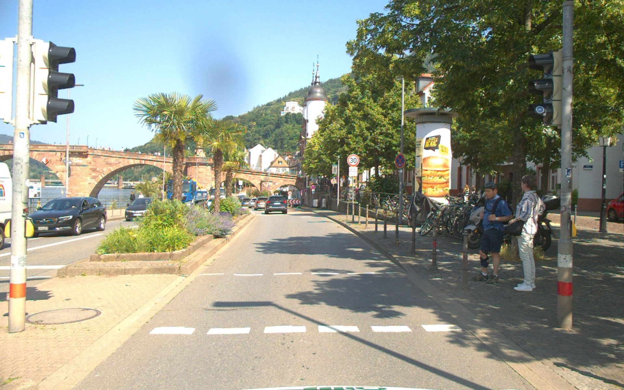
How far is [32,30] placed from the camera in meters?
5.36

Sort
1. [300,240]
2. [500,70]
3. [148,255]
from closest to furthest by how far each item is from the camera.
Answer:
[148,255] < [500,70] < [300,240]

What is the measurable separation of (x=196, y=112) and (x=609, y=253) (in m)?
11.2

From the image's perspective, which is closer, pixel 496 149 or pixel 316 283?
pixel 316 283

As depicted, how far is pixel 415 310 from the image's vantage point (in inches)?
267

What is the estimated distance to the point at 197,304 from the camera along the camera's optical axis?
713cm

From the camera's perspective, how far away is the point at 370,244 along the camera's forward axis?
15245 mm

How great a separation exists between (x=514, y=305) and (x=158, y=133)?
1127 cm

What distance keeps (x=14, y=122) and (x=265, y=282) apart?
4592 mm

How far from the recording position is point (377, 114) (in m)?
32.4

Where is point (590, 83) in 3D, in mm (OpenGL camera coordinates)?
(6582, 2492, -12648)

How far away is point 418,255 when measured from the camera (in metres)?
11.7

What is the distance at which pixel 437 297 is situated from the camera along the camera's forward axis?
25.0 ft

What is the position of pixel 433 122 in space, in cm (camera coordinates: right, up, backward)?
(456, 261, -2054)

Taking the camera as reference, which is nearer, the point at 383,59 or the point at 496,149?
the point at 383,59

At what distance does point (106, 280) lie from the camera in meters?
9.15

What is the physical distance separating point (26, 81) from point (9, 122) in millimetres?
674

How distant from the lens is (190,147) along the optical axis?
16.0m

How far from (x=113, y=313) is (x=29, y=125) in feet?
7.96

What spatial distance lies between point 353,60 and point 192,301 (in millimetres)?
6396

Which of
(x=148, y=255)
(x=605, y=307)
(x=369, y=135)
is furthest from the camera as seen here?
(x=369, y=135)

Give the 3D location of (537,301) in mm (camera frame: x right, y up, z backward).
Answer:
(3057, -1446, -7286)

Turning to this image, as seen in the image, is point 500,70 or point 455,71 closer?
point 455,71
